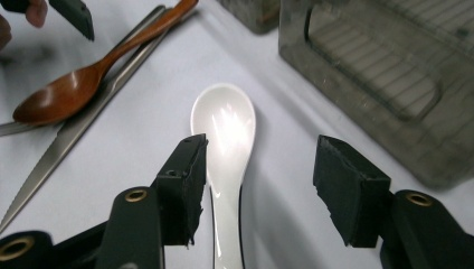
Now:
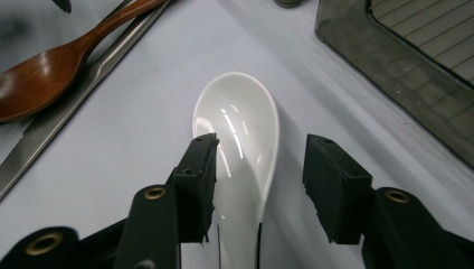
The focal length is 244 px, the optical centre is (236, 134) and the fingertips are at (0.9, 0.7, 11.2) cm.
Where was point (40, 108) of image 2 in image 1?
[70, 114]
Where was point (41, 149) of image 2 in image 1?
[72, 145]
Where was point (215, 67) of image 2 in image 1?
[204, 81]
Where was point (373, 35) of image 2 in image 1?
[315, 57]
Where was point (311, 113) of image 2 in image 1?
[277, 116]
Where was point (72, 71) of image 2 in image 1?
[93, 86]
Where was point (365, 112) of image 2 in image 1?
[314, 111]
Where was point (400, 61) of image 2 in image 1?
[332, 74]
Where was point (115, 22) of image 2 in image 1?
[127, 48]
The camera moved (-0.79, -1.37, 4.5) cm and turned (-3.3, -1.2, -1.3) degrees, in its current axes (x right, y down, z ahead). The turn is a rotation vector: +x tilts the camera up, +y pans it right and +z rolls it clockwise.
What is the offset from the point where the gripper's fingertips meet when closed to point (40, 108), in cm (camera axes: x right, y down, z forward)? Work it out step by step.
Same point in image 1: (70, 114)
Lens distortion: small
With the camera's turn undone = (70, 114) rotated by (3.3, 1.2, 1.3) degrees = (77, 96)
Parallax in x = 77 - 40 = 37 px
Pixels from centre = 77 - 236 = -159 px
Depth = (focal length × move right - pixels from centre × move ahead) / parallax = (244 × (-0.79) - (-159) × 4.5) / 37 = (-192.76 - (-715.5)) / 37 = 522.74 / 37 = 14.1 cm
Right of the camera ≈ -11.5 cm
Down from the camera ≈ -1.5 cm
From the fingertips = (right, down, depth) - fingertips = (-11.5, -1.5, 14.1) - (0.9, 0.7, 11.2) = (-12.4, -2.2, 2.9) cm
Would the fingertips close on that exact spot? no
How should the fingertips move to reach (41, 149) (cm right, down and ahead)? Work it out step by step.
Same point in image 1: (72, 145)
Lens distortion: small
With the camera's turn undone = (72, 145) rotated by (3.3, 1.2, 1.3) degrees = (79, 127)
Parallax in x = 79 - 41 = 38 px
Pixels from centre = 79 - 236 = -157 px
Depth = (focal length × move right - pixels from centre × move ahead) / parallax = (244 × (-0.79) - (-157) × 4.5) / 38 = (-192.76 - (-706.5)) / 38 = 513.74 / 38 = 13.5 cm
Right of the camera = (x - centre x) × depth / focal length = (41 - 236) × 13.5 / 244 = -10.8 cm
Down from the camera = (y - centre y) × depth / focal length = (149 - 134) × 13.5 / 244 = 0.8 cm
From the fingertips = (right, down, depth) - fingertips = (-10.8, 0.8, 13.5) - (0.9, 0.7, 11.2) = (-11.7, 0.1, 2.3) cm
Would the fingertips close on that exact spot? no
